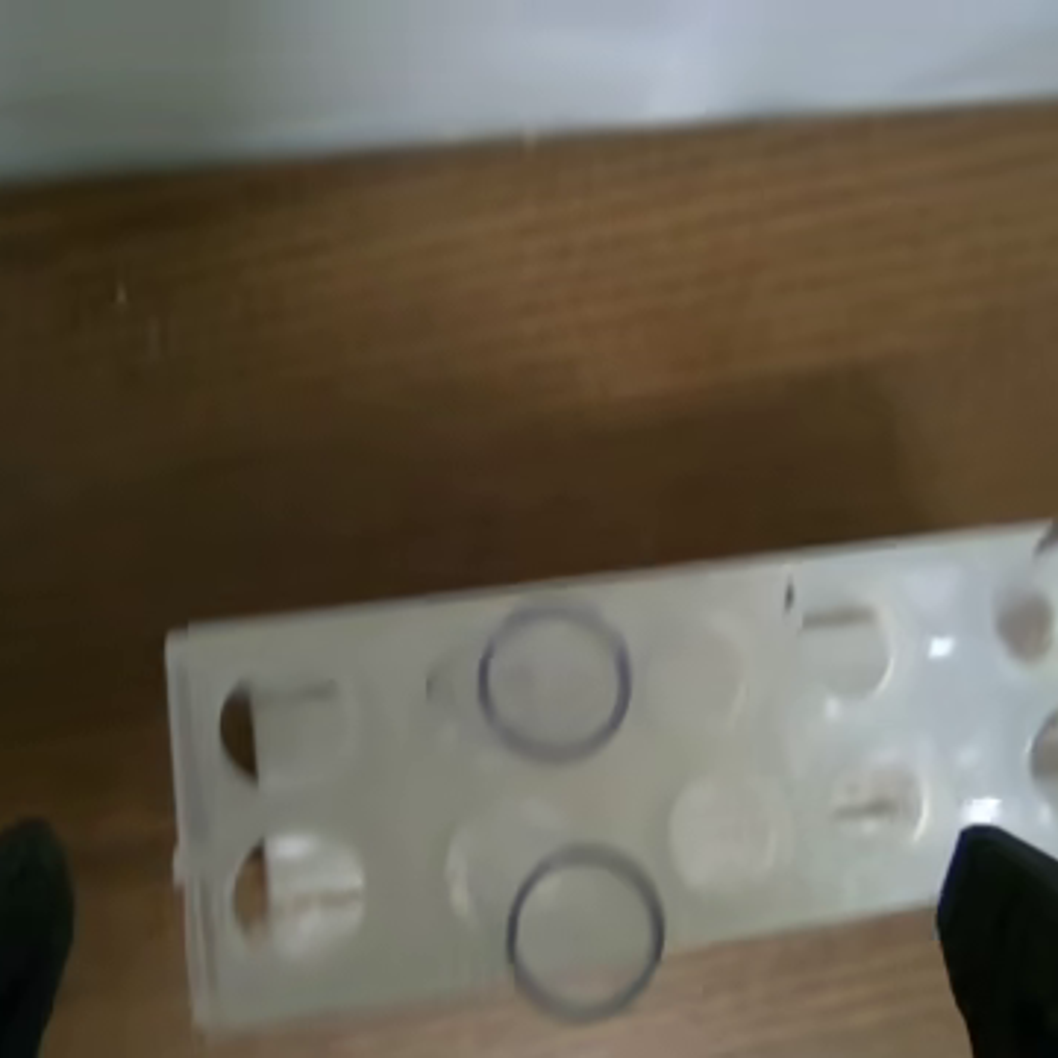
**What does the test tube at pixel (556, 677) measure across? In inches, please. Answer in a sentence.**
I'd put it at 1.0 inches.

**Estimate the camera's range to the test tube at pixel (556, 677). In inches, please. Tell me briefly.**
Roughly 5.5 inches from the viewpoint.

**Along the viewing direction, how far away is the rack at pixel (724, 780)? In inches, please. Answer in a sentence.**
The camera is 5.6 inches from the rack at pixel (724, 780).

